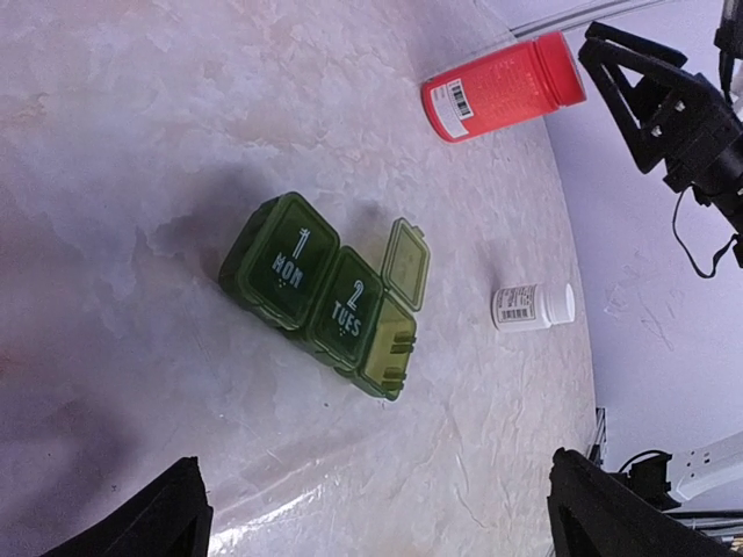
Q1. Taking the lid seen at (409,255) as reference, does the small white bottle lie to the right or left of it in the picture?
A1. right

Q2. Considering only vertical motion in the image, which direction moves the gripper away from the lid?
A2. down

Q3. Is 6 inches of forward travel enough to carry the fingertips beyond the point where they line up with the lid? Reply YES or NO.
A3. YES

